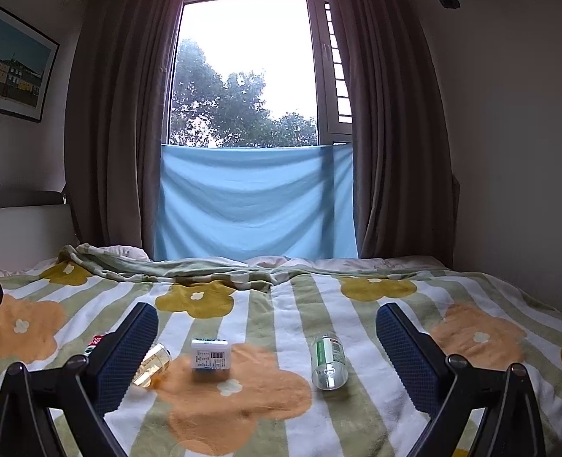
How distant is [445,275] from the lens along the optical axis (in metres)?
0.888

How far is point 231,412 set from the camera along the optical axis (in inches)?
12.76

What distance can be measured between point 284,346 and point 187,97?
4.460ft

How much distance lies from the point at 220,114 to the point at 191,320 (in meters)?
1.117

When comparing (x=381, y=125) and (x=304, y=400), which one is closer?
(x=304, y=400)

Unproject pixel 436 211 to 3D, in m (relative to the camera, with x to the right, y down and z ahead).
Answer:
(0.836, -0.094, 1.217)

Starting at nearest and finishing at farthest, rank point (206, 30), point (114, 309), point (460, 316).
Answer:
1. point (460, 316)
2. point (114, 309)
3. point (206, 30)

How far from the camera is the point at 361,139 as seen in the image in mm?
1194

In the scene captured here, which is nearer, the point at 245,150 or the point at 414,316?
the point at 414,316

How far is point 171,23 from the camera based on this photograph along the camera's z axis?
1021 mm

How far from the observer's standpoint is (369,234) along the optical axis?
1.227 m

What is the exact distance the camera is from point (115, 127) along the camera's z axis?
39.97 inches

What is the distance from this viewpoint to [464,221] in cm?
108.7

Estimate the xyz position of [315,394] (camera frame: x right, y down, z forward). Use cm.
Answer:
(6.2, 27.7, 36.9)

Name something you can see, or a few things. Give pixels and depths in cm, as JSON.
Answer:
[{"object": "green-labelled cup", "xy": [328, 362], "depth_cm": 38.2}]

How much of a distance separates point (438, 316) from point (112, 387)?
27.61 inches

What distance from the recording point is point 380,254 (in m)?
1.239

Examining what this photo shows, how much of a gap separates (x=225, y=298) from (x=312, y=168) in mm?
881
